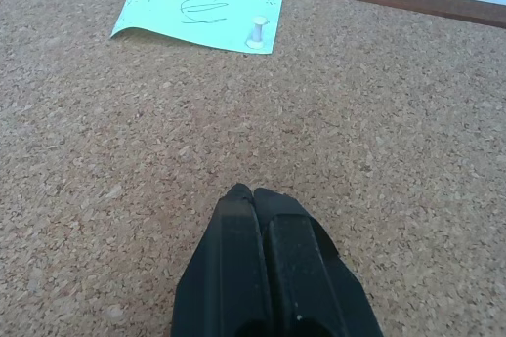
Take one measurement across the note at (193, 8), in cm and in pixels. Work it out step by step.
Actual size: about 7.4 cm
Endpoints: (126, 1), (278, 19)
Size in the image = sqrt((278 - 126)^2 + (19 - 1)^2) = 153 px
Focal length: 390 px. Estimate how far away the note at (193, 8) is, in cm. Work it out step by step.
Depth = focal length * actual size / size in the image = 390 * 7.4 / 153 = 18.9 cm
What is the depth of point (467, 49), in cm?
16.0
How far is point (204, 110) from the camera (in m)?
0.136
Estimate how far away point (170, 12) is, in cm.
18.2
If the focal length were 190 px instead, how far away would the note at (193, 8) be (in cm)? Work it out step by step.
Depth = focal length * actual size / size in the image = 190 * 7.4 / 153 = 9.2 cm
